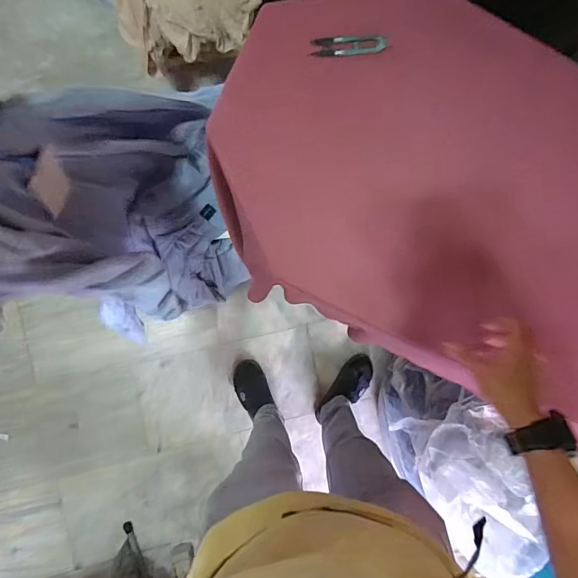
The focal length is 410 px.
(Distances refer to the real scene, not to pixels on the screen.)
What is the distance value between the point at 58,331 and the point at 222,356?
1.714 feet

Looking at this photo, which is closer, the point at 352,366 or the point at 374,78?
the point at 374,78

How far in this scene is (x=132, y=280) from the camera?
511 millimetres

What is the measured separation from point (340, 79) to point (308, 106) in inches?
2.15

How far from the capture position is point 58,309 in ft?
4.218

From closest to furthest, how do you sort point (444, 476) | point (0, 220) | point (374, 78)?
1. point (0, 220)
2. point (374, 78)
3. point (444, 476)

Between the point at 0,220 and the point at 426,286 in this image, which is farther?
the point at 426,286

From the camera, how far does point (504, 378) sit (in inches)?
18.36

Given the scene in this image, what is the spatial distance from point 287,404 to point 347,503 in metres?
0.879

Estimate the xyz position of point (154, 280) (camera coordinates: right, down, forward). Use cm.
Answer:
(-18.0, -1.1, 54.5)

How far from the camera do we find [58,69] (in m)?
1.279

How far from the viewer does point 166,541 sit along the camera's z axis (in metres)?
1.327

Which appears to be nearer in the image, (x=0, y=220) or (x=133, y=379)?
(x=0, y=220)

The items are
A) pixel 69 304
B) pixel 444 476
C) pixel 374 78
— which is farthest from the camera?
pixel 69 304

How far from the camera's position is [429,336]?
0.579 metres

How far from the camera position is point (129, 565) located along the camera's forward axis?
4.166ft

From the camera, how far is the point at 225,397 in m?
1.330

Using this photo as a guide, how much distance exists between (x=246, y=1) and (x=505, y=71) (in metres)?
0.582

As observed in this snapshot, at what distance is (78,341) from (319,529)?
113.4cm

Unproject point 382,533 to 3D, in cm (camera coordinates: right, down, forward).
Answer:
(9.6, 25.1, 41.8)

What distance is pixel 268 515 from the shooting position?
48.2 centimetres

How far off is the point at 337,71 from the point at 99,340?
109.6 cm

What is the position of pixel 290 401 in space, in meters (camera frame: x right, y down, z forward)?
(0.005, 0.376, 1.364)
